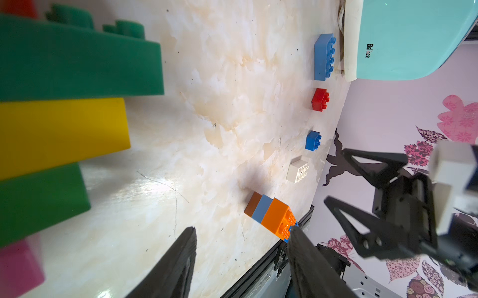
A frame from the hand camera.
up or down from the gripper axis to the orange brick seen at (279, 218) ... down
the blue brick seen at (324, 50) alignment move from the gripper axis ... right 5.2 inches, up 3.6 inches
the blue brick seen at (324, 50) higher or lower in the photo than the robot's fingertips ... higher
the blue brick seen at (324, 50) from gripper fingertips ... 11.2 inches
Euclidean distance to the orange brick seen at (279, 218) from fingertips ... 3.7 inches
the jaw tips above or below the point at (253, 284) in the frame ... above
